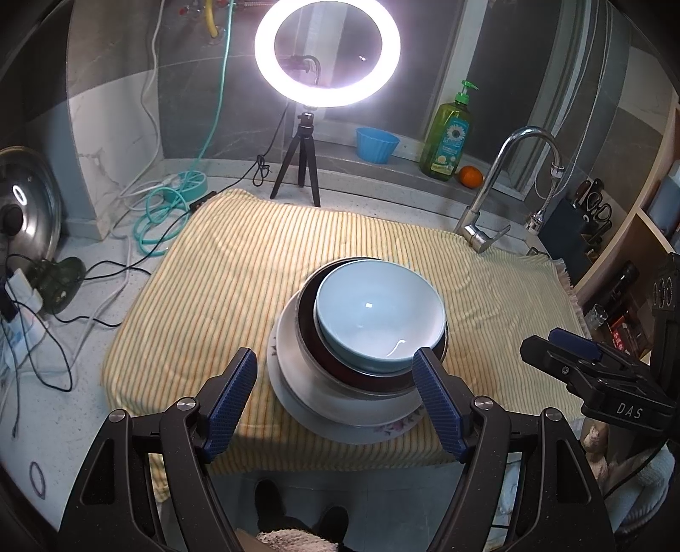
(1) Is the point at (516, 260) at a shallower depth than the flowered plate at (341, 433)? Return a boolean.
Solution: False
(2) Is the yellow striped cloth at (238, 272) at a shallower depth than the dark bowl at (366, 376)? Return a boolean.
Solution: False
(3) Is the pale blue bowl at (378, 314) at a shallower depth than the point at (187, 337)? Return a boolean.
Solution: True
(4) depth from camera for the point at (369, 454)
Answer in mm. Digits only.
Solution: 238
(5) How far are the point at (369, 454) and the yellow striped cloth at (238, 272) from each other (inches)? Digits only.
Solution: 11.6
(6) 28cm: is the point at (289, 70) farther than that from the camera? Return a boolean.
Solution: True
